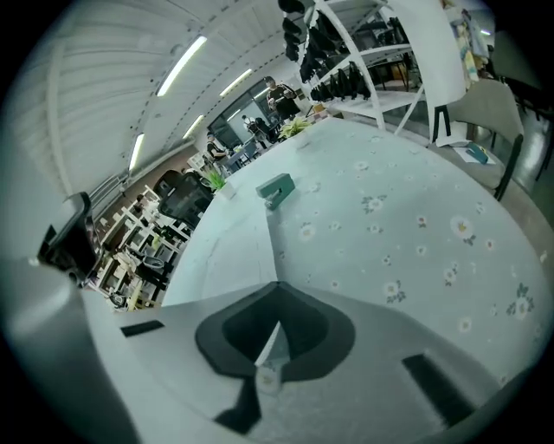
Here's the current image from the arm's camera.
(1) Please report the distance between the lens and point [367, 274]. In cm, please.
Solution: 8.5 cm
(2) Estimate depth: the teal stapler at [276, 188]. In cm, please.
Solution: 21.4 cm
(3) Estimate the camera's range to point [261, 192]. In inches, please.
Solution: 8.1 in
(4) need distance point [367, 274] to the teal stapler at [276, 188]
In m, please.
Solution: 0.174 m
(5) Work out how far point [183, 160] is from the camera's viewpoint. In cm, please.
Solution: 448.6 cm
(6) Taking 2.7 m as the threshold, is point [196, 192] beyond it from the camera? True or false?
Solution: false
